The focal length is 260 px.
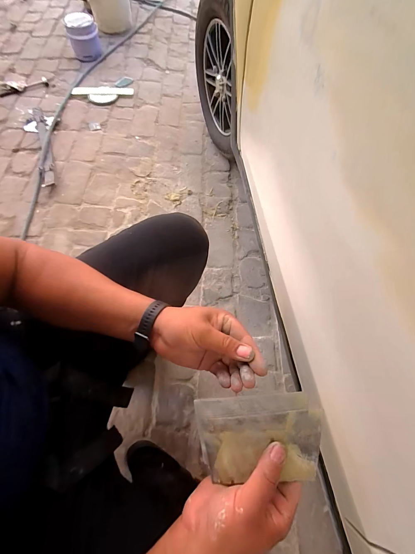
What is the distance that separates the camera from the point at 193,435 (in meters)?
0.73

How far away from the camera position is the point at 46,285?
1.172 feet

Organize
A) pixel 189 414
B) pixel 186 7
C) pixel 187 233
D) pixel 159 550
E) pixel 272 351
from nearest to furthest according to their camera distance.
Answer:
pixel 159 550 → pixel 187 233 → pixel 189 414 → pixel 272 351 → pixel 186 7

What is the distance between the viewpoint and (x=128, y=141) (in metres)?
1.23

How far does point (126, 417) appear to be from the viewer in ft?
2.43

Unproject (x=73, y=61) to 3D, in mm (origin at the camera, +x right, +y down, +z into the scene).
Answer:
(-780, -1257, 1491)

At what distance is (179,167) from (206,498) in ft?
3.90

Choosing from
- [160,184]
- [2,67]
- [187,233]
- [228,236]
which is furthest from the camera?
[2,67]

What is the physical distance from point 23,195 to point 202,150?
0.81 meters

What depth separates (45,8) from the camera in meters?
1.75

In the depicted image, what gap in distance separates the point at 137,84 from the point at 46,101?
1.625ft

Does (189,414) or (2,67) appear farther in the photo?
(2,67)

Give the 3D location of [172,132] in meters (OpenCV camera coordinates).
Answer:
(-0.178, -0.733, 1.296)

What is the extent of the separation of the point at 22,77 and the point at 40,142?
21.10 inches

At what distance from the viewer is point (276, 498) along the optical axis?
10.68 inches

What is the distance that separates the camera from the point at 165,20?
1750 millimetres

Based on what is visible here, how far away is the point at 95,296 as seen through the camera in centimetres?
36.6

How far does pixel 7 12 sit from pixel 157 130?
145.2 centimetres

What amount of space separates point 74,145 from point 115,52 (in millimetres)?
847

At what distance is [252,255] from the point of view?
0.98 m

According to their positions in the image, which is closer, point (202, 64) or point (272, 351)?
point (272, 351)

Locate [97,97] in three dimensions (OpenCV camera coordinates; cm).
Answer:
(-57.7, -93.7, 133.8)

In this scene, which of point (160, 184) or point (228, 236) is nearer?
point (228, 236)
